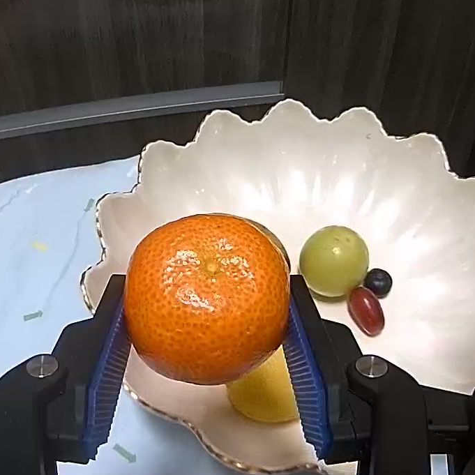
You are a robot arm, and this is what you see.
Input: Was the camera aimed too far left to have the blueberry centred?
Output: yes
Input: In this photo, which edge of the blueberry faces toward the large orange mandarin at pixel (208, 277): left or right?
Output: left
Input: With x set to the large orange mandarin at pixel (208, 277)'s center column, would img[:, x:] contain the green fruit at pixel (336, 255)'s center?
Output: yes
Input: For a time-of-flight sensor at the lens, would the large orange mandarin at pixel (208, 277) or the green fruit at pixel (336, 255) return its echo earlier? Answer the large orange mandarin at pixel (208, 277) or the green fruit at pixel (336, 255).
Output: the large orange mandarin
